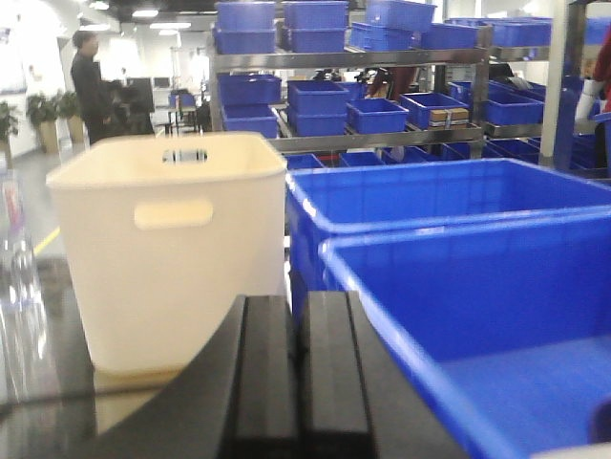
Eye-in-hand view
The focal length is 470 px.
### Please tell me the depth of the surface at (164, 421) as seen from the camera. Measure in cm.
Approximately 7.2 cm.

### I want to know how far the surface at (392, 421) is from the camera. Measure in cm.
Approximately 7.4 cm.

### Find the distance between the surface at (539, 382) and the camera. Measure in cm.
Approximately 49.1 cm.

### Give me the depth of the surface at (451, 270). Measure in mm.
Approximately 490 mm.

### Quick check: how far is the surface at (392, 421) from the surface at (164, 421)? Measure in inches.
Approximately 1.4 in.

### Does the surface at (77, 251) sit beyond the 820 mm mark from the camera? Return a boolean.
False

